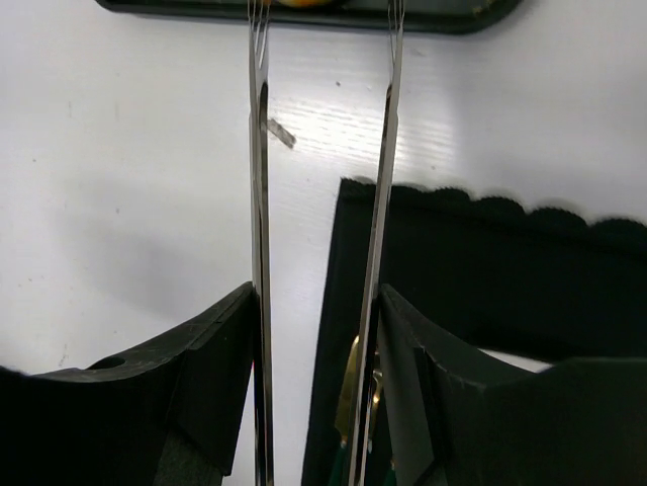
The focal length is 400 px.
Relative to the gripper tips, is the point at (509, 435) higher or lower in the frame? Lower.
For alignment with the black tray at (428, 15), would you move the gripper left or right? Right.
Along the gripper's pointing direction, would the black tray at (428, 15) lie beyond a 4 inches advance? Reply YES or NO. YES.
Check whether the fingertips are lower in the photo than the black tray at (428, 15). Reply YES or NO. YES.
